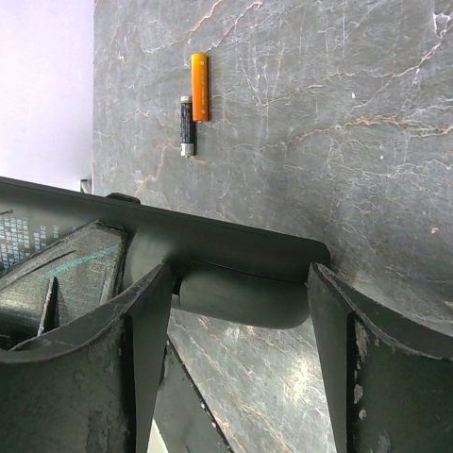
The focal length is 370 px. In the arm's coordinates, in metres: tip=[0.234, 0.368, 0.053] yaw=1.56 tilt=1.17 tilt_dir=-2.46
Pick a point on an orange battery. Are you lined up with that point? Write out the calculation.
Orange battery: at (199, 86)
Spot straight below the gripper: (246, 271)
Gap right in the picture ≈ -0.099 m
Gap up in the picture ≈ 0.102 m
Picture right, in the arm's axes = (cos(yaw), sin(yaw)) = (cos(1.56), sin(1.56)) = (0.011, 1.000)
Picture up, in the arm's axes = (-sin(yaw), cos(yaw)) = (-1.000, 0.011)
Move = gap right × picture right + gap up × picture up = -0.099 × (0.011, 1.000) + 0.102 × (-1.000, 0.011) = (-0.103, -0.098) m
Goal = tip + move = (0.234, 0.368) + (-0.103, -0.098) = (0.131, 0.270) m
Distance to move = √((-0.103)² + (-0.098)²) = 0.142 m
Lined up (within 0.02 m)? 0.142 ≥ 0.02, so no
